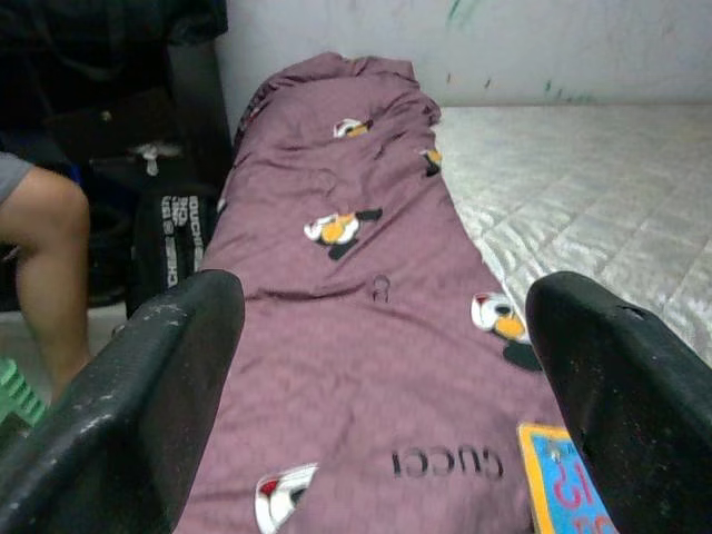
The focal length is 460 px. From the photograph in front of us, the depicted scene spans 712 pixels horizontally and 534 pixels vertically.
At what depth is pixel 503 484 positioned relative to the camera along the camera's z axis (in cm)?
37.3

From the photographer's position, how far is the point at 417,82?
4.177 ft

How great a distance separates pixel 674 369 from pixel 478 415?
389 mm

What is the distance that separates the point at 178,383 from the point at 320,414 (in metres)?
0.412

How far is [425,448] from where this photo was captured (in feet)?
1.256

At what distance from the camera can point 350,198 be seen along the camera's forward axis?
2.673 ft

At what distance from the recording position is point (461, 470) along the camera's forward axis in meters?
0.364

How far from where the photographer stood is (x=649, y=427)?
63 millimetres

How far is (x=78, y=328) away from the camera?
2.892 ft

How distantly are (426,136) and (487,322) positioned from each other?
630 millimetres

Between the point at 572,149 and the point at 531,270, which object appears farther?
the point at 572,149

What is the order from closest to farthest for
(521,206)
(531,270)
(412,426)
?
1. (412,426)
2. (531,270)
3. (521,206)

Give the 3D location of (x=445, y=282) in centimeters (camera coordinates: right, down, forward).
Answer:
(12.0, 2.0, 62.8)

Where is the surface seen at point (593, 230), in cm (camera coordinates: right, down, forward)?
(40.6, -6.3, 78.2)

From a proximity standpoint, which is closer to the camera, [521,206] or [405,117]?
[521,206]

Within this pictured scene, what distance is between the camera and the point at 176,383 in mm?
67

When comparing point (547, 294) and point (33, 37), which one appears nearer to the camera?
point (547, 294)

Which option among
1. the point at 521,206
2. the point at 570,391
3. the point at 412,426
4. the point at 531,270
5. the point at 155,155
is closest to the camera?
the point at 570,391

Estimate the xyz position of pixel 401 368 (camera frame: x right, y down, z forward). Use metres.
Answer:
(0.047, 0.113, 0.505)

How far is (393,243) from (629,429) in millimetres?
650

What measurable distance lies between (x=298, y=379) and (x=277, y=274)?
0.205 meters

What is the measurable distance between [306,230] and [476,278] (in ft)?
0.945

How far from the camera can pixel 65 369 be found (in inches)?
35.28
